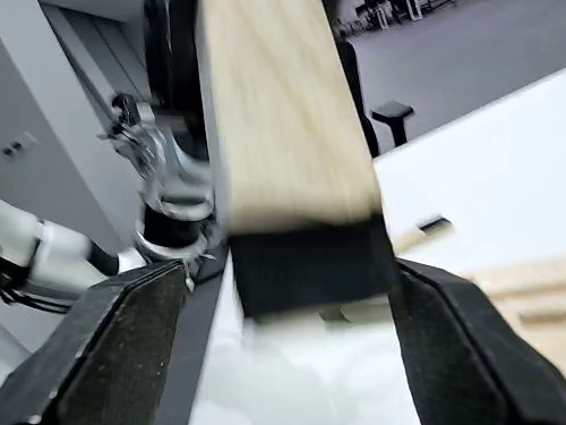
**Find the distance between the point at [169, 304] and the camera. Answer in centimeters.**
8.5

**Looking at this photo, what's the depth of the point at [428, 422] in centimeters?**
6.9

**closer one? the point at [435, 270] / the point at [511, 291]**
point at [435, 270]

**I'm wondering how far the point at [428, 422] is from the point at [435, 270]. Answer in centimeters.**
3.3

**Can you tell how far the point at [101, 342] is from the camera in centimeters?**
5.9

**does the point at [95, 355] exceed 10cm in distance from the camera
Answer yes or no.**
no

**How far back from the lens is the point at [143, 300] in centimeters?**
7.2

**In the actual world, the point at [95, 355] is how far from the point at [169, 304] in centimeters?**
2.8

